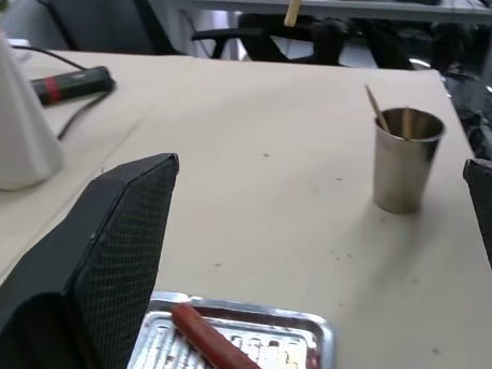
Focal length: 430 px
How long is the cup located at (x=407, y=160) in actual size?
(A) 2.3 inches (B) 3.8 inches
B

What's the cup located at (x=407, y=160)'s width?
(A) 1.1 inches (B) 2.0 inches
B

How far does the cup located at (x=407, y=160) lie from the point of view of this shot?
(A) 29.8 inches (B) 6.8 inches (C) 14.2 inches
C

